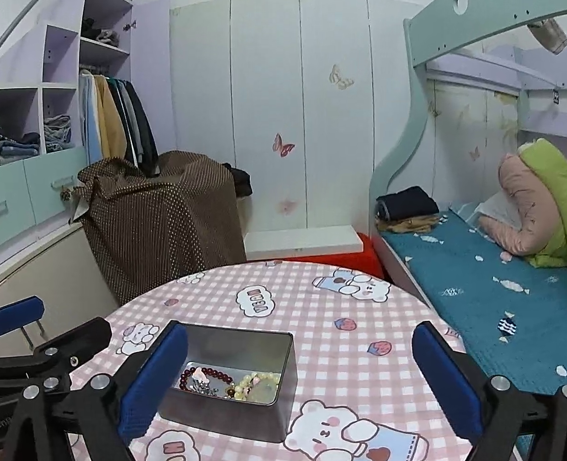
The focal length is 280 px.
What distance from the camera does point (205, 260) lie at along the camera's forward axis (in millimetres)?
936

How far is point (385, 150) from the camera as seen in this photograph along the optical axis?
1512mm

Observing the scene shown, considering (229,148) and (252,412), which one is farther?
(229,148)

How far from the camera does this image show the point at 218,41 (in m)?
1.329

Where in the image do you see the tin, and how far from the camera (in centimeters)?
(225, 419), 20.5 centimeters

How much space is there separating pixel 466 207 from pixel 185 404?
5.814ft

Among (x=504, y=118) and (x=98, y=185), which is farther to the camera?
(x=504, y=118)

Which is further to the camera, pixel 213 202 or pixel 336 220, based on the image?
pixel 336 220

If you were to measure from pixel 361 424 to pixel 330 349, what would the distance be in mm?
120

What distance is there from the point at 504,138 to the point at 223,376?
205.3cm

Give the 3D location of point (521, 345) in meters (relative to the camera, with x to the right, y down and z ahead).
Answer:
(0.669, 0.318, 0.539)

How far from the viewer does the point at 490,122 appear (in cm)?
137.7

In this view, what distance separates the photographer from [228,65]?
1382mm

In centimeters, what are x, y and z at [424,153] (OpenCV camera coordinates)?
(82.7, -46.6, 149.4)

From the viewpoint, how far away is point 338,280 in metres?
0.490

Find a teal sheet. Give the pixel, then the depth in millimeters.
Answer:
[505, 295], 765 millimeters

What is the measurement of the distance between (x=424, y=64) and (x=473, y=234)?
95.0 centimetres

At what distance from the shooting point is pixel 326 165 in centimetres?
156.4

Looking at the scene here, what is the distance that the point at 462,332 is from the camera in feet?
2.170
